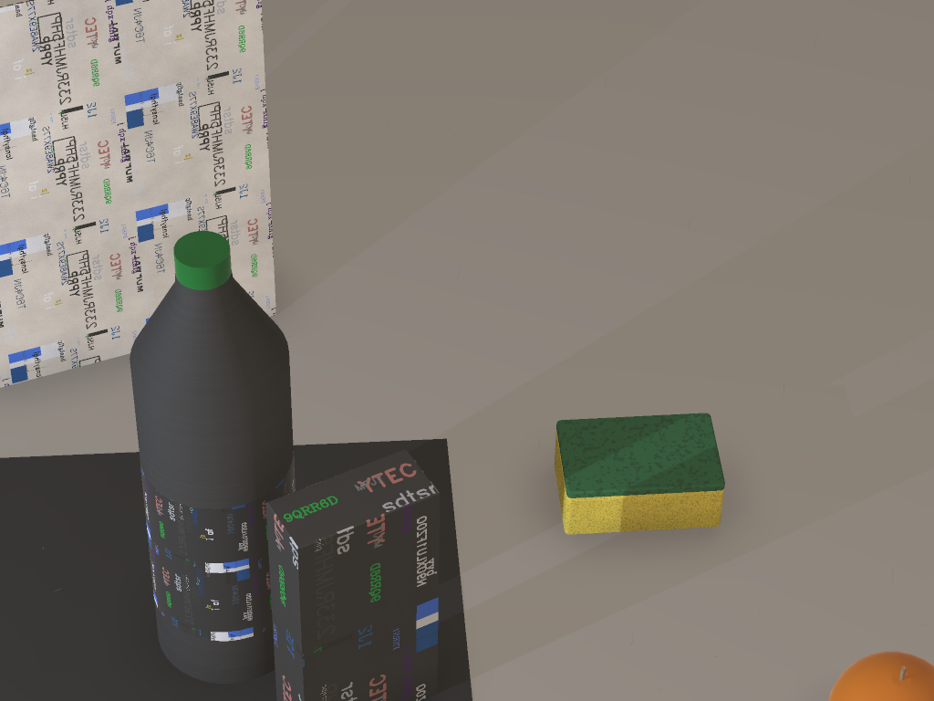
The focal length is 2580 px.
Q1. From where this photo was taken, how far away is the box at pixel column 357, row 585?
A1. Approximately 144 cm.

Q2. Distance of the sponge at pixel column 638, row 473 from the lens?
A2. Approximately 163 cm.

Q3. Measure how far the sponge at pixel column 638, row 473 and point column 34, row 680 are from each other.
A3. Approximately 40 cm.

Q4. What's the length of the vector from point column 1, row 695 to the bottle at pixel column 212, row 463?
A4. Approximately 24 cm.

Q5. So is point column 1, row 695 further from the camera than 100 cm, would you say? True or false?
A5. True.

